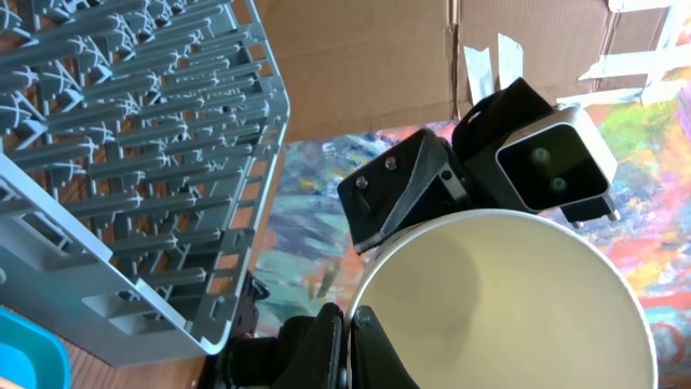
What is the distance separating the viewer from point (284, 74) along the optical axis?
753 millimetres

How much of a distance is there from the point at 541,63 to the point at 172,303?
0.83 m

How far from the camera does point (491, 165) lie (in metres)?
0.20

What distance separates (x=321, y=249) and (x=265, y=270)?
234mm

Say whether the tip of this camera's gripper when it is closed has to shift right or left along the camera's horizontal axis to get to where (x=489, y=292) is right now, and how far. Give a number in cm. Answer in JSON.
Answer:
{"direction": "right", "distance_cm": 5.1}

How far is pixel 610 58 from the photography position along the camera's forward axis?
0.75 metres

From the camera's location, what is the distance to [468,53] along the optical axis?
0.74m

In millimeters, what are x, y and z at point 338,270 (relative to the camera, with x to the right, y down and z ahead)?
(-32, 262, 1226)

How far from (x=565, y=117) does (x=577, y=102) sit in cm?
80.0

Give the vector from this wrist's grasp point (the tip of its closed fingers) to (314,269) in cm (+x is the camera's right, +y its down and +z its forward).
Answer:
(-11.4, 22.4, 113.1)

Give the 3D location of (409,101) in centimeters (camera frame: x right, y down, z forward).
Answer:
(14.2, -21.7, 80.5)

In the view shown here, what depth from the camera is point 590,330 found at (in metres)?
0.11

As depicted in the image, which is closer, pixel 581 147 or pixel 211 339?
pixel 581 147

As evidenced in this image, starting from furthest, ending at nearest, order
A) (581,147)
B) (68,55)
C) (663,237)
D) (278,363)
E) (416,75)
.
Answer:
(663,237)
(416,75)
(278,363)
(68,55)
(581,147)

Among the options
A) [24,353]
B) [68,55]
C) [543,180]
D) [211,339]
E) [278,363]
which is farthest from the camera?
[278,363]

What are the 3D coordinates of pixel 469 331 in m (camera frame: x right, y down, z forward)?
(0.044, 0.049, 0.126)

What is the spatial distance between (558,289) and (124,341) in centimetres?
34.1

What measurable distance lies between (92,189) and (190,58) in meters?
0.24

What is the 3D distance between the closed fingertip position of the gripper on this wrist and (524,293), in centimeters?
6.7

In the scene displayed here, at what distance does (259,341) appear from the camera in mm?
472

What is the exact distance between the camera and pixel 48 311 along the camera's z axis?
0.27 meters

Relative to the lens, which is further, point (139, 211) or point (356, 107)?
point (356, 107)

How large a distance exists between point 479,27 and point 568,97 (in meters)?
0.29

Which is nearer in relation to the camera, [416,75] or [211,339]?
[211,339]

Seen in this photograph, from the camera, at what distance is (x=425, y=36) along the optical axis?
713mm

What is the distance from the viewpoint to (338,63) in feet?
2.43

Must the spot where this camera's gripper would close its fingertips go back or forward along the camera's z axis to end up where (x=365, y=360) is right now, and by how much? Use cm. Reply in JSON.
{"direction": "back", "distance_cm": 3.2}
